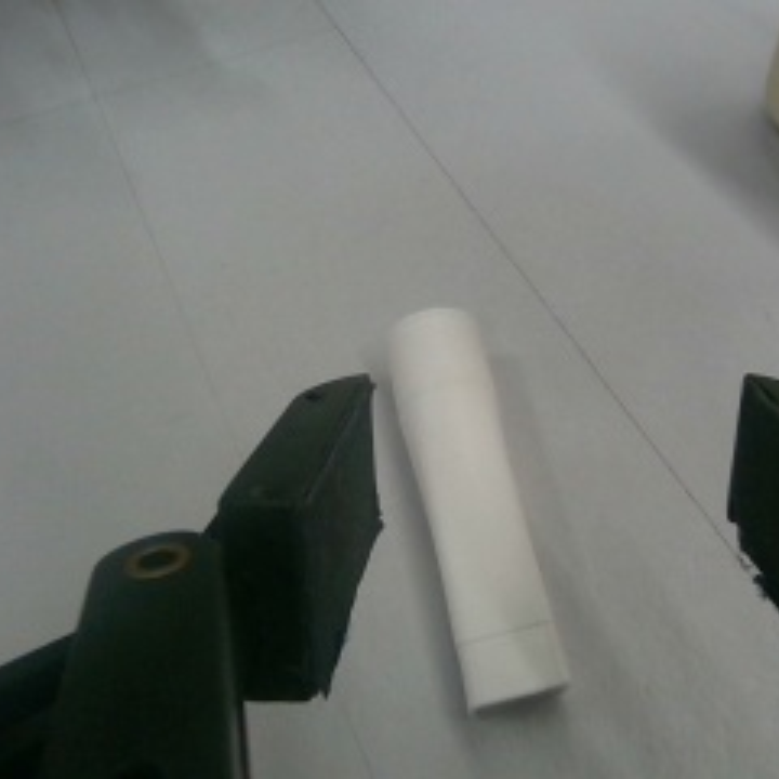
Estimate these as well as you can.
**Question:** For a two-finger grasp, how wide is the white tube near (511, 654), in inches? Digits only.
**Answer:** 0.7

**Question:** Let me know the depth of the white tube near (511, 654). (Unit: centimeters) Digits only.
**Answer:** 13.1

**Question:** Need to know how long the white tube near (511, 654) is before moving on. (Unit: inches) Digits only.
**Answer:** 3.4

